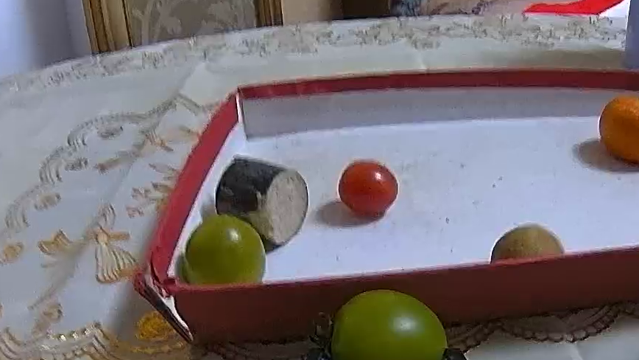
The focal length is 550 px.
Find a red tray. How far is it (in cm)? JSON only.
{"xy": [537, 289], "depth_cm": 18.6}
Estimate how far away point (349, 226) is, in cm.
25.6
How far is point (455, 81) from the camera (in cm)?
33.7
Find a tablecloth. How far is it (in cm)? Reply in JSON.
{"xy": [22, 256], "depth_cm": 24.5}
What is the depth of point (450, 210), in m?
0.27
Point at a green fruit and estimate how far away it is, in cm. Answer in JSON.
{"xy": [388, 344], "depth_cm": 14.2}
